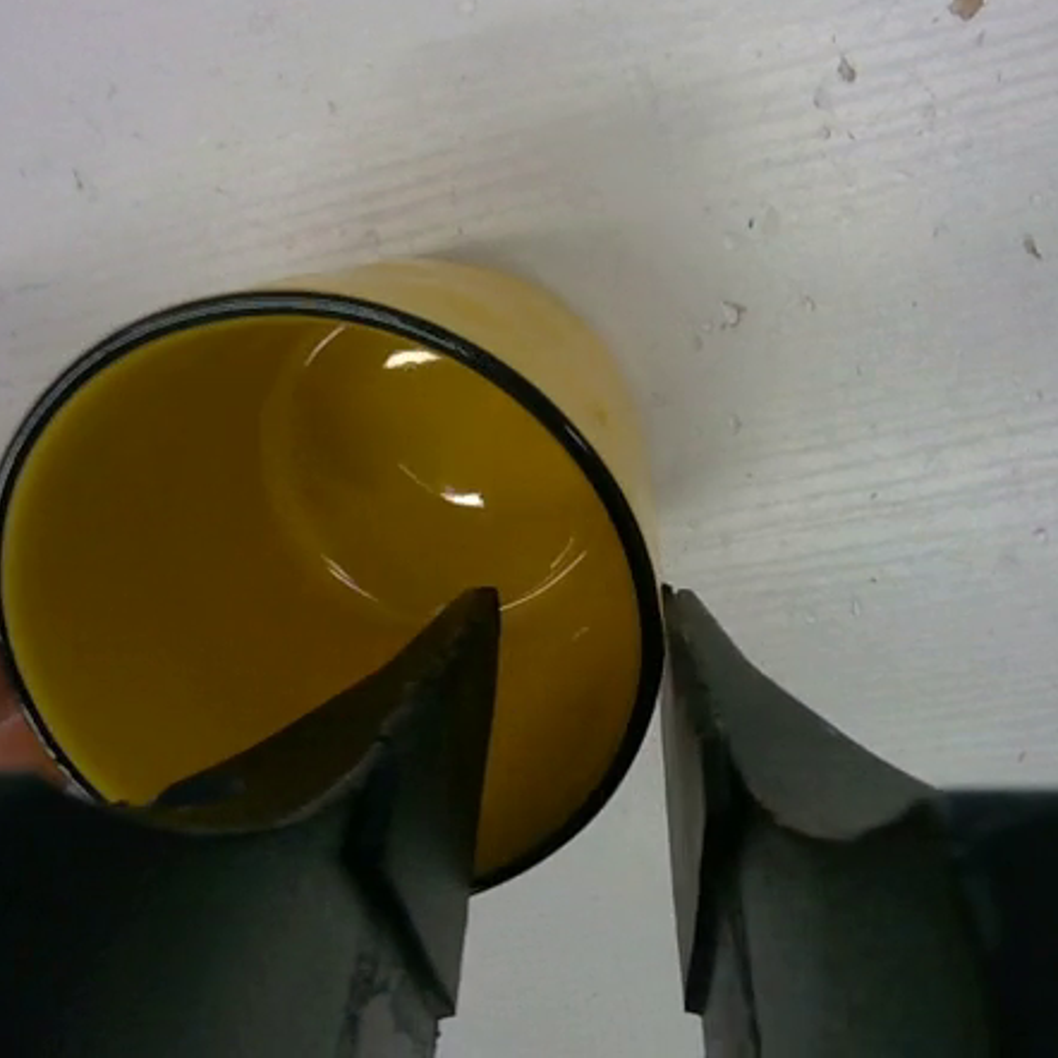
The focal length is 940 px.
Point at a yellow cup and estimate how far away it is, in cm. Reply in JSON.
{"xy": [259, 484], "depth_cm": 18.1}
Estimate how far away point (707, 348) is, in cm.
19.1
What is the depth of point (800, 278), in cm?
18.6
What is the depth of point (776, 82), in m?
0.175
